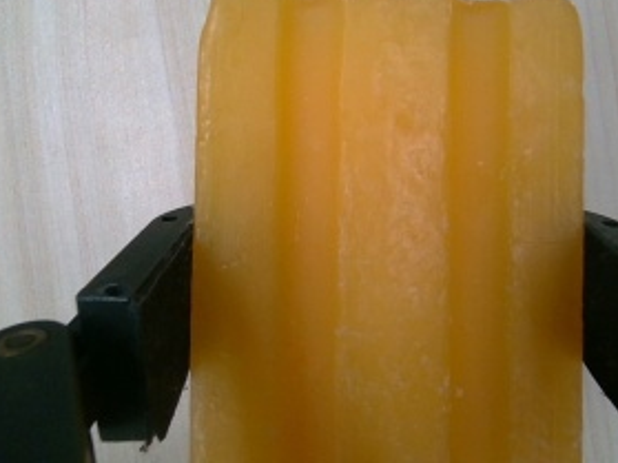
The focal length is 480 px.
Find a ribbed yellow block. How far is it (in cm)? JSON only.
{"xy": [386, 220], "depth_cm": 7.6}
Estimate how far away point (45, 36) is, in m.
0.17
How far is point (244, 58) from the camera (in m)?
0.08
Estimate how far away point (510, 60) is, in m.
0.08
